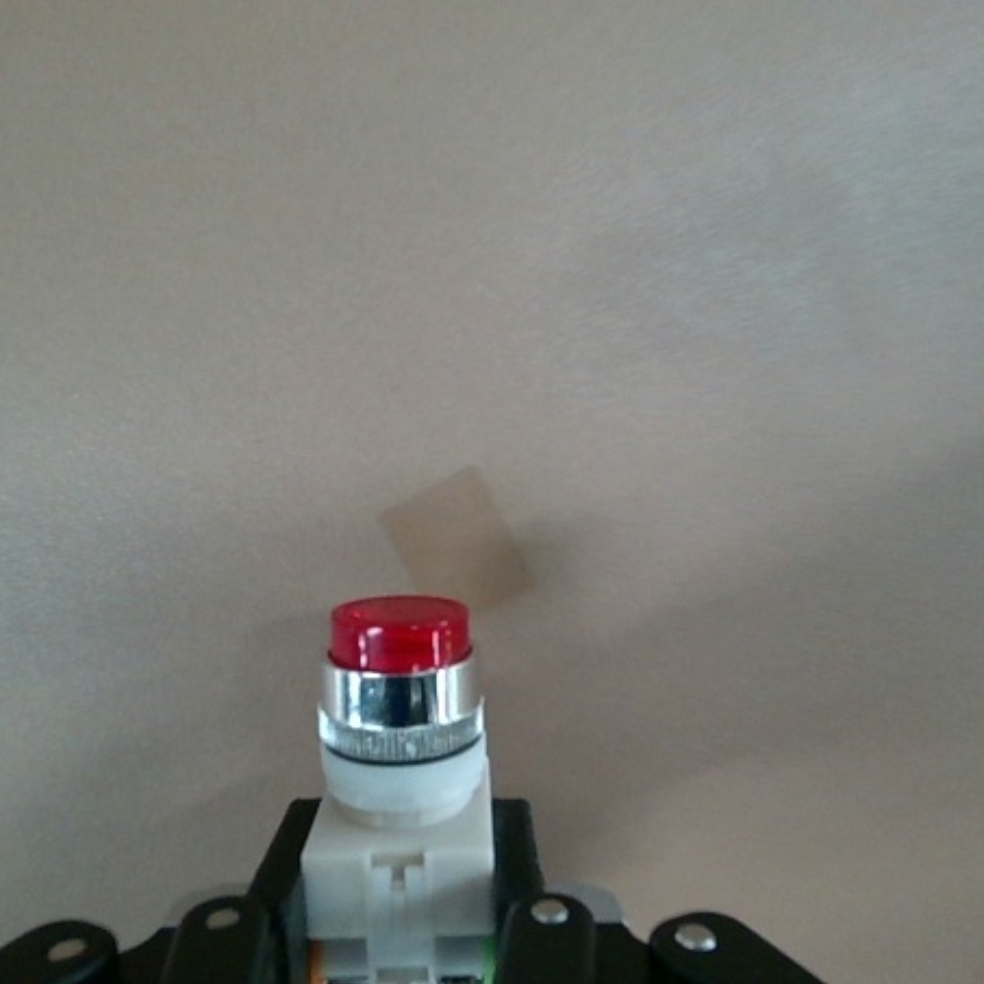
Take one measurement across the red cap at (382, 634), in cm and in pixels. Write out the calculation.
Real span ≈ 2.2 cm
Edges: (333, 634), (468, 634)
Span in the image = 468 − 333 = 135 px
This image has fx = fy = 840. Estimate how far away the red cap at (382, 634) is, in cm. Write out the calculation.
Depth = focal length × real span / span in the image = 840 × 2.2 / 135 = 13.7 cm
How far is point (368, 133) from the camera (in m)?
0.17
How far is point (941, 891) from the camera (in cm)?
19.1
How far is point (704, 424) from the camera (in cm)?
17.7
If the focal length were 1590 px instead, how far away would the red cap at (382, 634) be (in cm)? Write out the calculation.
Depth = focal length × real span / span in the image = 1590 × 2.2 / 135 = 25.9 cm
